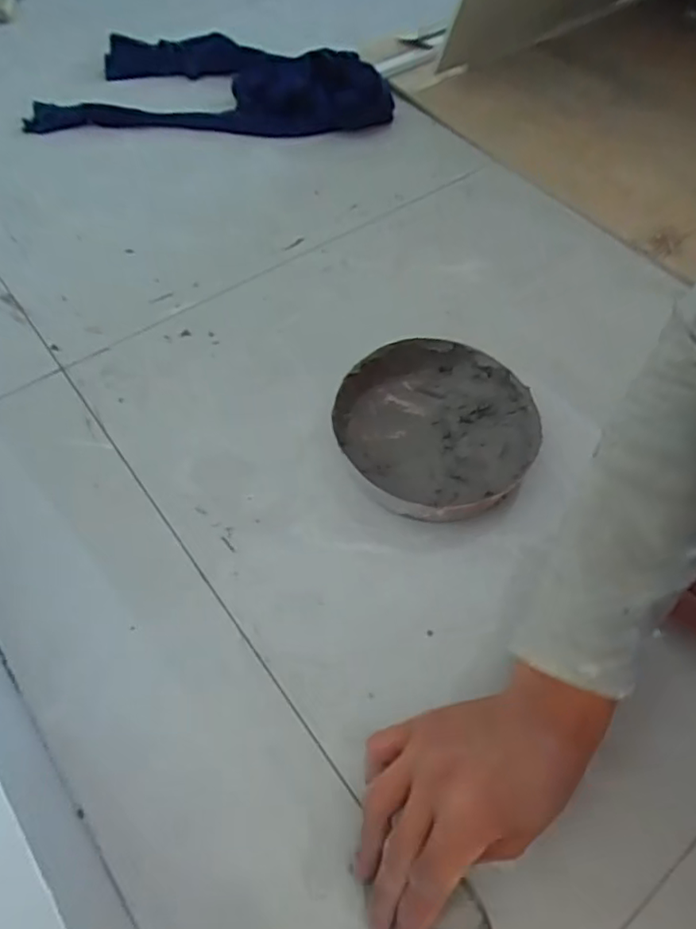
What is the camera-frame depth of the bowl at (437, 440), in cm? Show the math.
Edges: (332, 429), (541, 429)
True span across the view ≈ 17.9 cm
Span in the image = 541 − 332 = 209 px
Focal length ≈ 600 px
Depth = focal length × true span / span in the image = 600 × 17.9 / 209 = 51.4 cm
